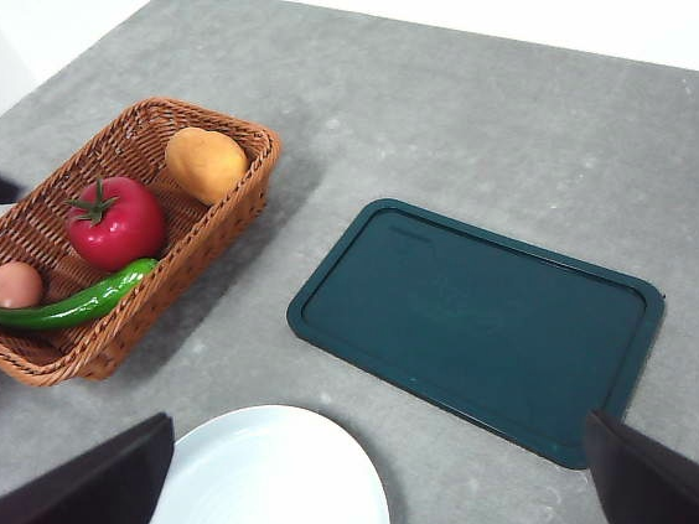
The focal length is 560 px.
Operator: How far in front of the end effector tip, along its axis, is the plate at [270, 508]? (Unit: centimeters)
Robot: About 19.8 cm
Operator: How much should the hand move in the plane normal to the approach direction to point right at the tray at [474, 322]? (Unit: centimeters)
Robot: Right: 7.6 cm, then down: 10.8 cm
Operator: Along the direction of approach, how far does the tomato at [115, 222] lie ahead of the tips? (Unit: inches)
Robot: About 14.5 in
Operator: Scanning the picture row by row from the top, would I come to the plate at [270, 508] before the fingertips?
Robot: No
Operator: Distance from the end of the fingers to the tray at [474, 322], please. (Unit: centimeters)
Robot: About 32.9 cm
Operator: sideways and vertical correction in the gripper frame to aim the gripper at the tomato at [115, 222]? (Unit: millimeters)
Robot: Left: 224 mm, then down: 43 mm
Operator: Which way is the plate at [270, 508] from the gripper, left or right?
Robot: Left
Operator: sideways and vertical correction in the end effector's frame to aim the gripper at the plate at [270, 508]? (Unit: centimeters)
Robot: Left: 7.3 cm, then down: 20.1 cm
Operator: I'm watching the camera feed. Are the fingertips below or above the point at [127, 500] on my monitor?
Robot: Above
